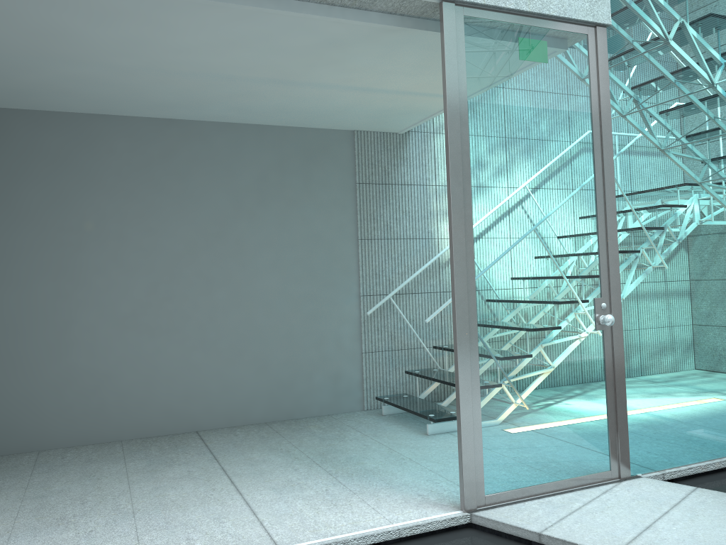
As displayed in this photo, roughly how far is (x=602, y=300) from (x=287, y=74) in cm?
191

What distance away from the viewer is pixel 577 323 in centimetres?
274

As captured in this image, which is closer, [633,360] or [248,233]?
[633,360]

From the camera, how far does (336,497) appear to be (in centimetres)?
268

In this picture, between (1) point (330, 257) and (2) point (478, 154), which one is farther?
(1) point (330, 257)

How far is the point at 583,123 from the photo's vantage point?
282 cm

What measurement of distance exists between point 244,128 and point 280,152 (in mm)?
288

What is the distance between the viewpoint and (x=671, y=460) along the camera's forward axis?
2.90 meters

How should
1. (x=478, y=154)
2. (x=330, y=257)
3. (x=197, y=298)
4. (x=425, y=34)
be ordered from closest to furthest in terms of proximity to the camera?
1. (x=478, y=154)
2. (x=425, y=34)
3. (x=197, y=298)
4. (x=330, y=257)

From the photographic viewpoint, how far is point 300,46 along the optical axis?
2883 mm

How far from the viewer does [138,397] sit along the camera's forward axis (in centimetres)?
387

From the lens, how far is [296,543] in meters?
2.22

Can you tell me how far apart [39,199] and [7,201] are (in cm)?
17

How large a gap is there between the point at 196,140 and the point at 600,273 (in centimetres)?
264

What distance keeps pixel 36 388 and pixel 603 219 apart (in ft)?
10.6

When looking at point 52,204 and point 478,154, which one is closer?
point 478,154

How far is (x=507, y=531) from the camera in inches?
91.6

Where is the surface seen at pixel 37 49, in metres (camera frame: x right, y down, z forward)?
(-1.45, -0.90, 2.80)

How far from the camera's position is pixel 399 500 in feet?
8.59

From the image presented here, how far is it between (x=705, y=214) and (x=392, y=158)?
2.19m

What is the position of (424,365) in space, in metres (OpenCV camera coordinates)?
(0.45, 0.85, 4.65)

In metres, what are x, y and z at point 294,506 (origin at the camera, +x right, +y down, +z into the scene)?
(-0.28, 1.06, 2.60)

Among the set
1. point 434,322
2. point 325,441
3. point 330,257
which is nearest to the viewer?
point 325,441
